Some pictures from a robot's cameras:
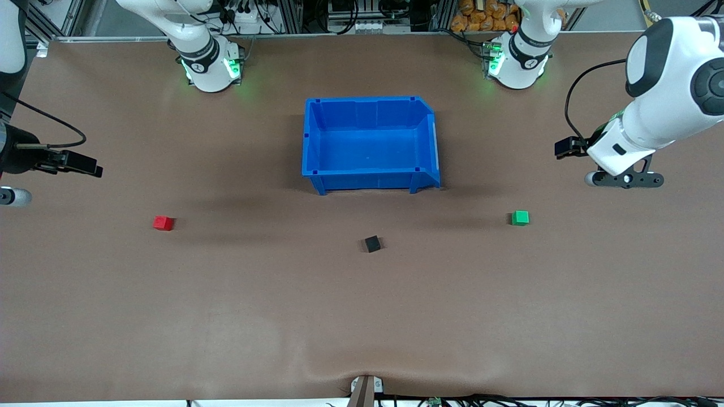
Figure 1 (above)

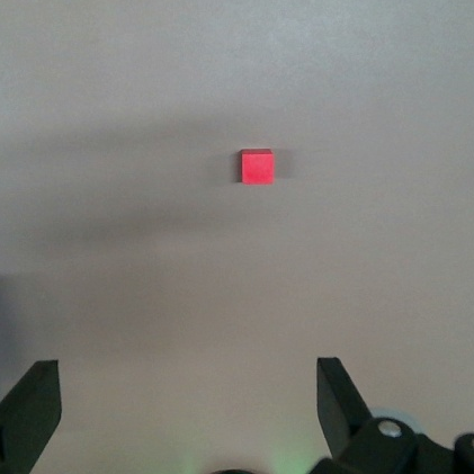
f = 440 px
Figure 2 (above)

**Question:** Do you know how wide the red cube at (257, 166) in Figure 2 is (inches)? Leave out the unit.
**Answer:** 1.5

